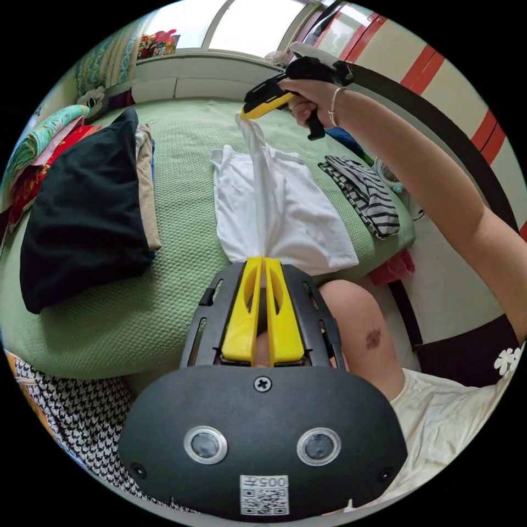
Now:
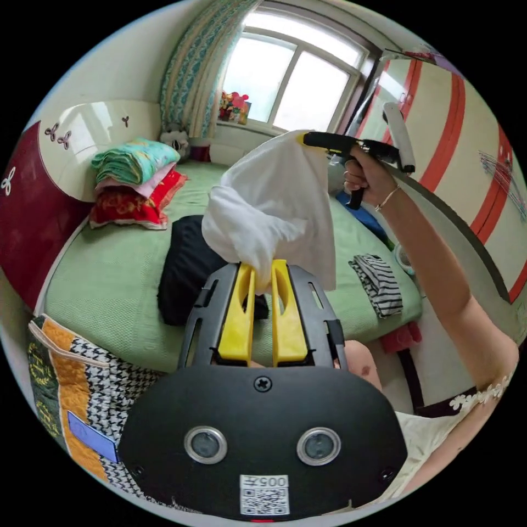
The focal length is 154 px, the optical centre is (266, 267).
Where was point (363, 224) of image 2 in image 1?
[332, 137]
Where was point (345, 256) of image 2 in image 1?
[313, 159]
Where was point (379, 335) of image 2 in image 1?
[376, 265]
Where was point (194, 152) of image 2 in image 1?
[113, 102]
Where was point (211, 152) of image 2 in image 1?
[134, 93]
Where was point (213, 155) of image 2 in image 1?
[137, 95]
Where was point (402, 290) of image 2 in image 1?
[395, 205]
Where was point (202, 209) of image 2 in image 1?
hidden
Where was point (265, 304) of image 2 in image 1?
[135, 232]
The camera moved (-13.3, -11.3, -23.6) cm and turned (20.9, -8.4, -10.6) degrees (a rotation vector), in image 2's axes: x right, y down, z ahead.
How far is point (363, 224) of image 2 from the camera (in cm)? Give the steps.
Match in image 1: (332, 137)
Lens distortion: too large to triangulate
Estimated depth ≈ 132.7 cm
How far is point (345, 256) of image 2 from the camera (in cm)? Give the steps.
Match in image 1: (313, 159)
Lens distortion: too large to triangulate
Estimated depth ≈ 79.4 cm
